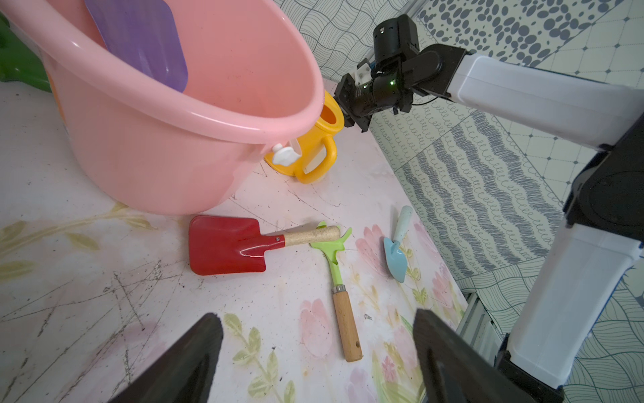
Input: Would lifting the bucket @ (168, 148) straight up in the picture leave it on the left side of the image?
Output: yes
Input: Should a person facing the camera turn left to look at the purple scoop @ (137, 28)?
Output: no
